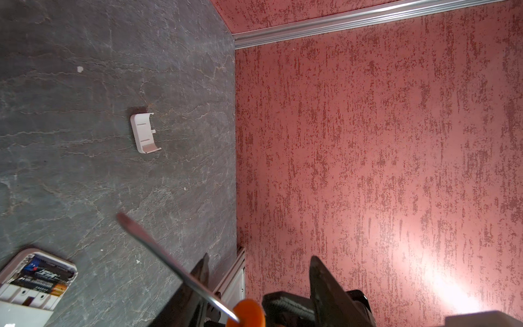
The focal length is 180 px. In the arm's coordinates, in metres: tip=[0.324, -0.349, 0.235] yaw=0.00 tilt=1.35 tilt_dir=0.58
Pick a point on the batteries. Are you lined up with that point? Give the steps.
Batteries: at (42, 278)
Where the gripper would land if lowered vertically: left of the image
Gap right in the image: about 0.029 m
Gap up in the image: about -0.041 m
Image right, in the arm's axes = (cos(yaw), sin(yaw)) = (cos(0.00), sin(0.00)) = (1.000, 0.000)
Image up, in the arm's axes = (-sin(yaw), cos(yaw)) = (0.000, 1.000)
Move = gap right * image right + gap up * image up = 0.029 * (1.000, 0.000) + (-0.041) * (0.000, 1.000) = (0.029, -0.041) m
Target = tip + move = (0.324, -0.349) + (0.029, -0.041) = (0.353, -0.390) m
Distance to move = sqrt(0.029^2 + (-0.041)^2) = 0.050 m
Lined up (within 0.02 m)? 0.050 >= 0.02, so no
